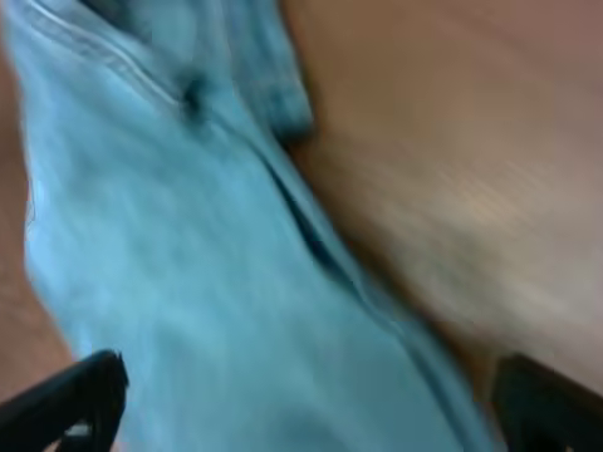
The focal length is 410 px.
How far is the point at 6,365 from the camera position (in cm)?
33.6

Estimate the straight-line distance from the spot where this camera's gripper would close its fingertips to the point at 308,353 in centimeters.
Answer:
14.8

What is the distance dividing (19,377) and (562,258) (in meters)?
0.394

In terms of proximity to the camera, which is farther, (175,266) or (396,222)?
(175,266)

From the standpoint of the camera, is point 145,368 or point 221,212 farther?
point 145,368

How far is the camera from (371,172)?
24.7 centimetres

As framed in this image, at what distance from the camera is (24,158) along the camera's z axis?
0.369 metres

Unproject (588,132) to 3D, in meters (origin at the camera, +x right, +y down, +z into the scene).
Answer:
(0.150, -0.049, 0.207)

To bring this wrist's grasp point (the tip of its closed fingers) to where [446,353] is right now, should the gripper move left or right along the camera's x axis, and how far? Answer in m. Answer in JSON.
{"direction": "right", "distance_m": 0.076}

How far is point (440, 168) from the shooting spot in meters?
0.233

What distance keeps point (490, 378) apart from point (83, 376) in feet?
0.641

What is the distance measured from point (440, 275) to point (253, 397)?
13.4cm

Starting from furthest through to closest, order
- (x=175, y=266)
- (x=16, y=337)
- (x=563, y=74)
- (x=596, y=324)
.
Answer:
(x=16, y=337), (x=175, y=266), (x=563, y=74), (x=596, y=324)

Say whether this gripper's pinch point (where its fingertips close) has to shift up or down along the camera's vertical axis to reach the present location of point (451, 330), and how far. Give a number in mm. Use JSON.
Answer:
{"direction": "down", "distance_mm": 22}

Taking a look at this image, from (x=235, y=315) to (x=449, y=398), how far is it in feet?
0.430

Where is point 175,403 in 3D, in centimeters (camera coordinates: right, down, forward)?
(-8.2, 11.6, 26.8)

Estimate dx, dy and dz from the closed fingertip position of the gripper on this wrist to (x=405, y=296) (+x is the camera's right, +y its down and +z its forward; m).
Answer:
(0.057, 0.006, 0.134)

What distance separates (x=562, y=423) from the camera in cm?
7.0

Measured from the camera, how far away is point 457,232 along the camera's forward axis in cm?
22.4

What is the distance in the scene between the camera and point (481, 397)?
20.7cm

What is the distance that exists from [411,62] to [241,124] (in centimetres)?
11.1

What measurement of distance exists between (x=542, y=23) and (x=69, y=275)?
1.130ft

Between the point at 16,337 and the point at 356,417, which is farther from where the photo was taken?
the point at 16,337

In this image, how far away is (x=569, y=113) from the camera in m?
0.212

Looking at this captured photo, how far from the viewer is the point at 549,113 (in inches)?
8.49

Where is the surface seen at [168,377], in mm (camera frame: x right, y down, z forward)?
(-88, 100, 271)

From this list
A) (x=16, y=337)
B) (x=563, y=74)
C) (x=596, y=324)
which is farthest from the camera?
(x=16, y=337)
